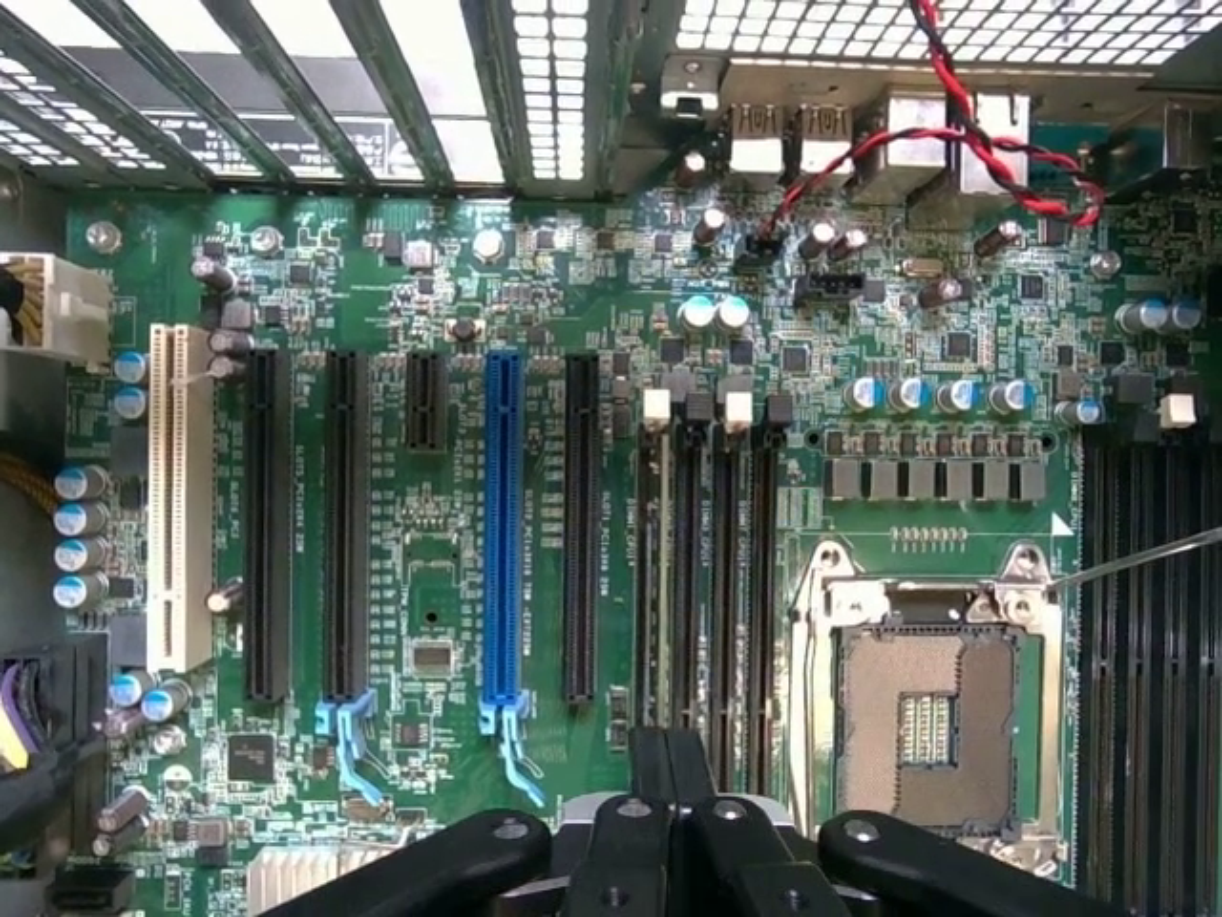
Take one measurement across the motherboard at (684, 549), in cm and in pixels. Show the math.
Physical span ≈ 27.4 cm
Edge pixels: (57, 557), (1081, 545)
Span in pixels = sqrt((1081 - 57)^2 + (557 - 545)^2) = 1024 px
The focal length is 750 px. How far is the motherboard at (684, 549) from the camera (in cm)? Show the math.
Distance = focal length * physical span / span in pixels = 750 * 27.4 / 1024 = 20.1 cm
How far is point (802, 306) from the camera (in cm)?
20.6
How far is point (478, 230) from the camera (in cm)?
20.2
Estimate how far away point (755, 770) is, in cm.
20.4
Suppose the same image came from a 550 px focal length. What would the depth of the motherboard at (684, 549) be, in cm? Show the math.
Distance = focal length * physical span / span in pixels = 550 * 27.4 / 1024 = 14.7 cm
